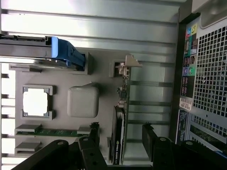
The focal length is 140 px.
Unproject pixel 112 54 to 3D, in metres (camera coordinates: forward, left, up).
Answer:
(0.268, 0.002, 0.062)

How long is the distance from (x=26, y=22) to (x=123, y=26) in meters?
0.185

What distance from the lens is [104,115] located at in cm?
27.5

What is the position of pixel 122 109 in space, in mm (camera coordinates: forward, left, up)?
(208, -14, -33)

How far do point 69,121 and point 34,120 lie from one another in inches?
2.63

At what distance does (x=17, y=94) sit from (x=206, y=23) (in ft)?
1.129

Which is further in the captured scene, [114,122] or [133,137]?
[133,137]

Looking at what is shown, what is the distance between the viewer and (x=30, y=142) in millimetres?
269

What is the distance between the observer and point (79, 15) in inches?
10.34

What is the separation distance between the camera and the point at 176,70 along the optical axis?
260 mm

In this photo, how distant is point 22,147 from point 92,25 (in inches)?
10.27

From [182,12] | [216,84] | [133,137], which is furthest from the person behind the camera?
[133,137]

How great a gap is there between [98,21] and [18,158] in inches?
12.45

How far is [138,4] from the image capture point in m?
0.264

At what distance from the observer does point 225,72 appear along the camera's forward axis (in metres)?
0.167

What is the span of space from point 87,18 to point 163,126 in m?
0.262

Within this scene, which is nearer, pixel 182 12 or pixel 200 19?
pixel 200 19

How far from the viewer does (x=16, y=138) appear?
0.270 metres

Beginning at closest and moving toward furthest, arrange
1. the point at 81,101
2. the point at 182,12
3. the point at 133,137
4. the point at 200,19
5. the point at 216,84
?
the point at 81,101 < the point at 216,84 < the point at 200,19 < the point at 182,12 < the point at 133,137

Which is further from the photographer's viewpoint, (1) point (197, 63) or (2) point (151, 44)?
(2) point (151, 44)

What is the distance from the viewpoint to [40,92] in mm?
251

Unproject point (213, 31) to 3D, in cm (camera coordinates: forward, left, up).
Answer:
(19.0, -13.8, 7.7)

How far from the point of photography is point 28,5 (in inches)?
10.20
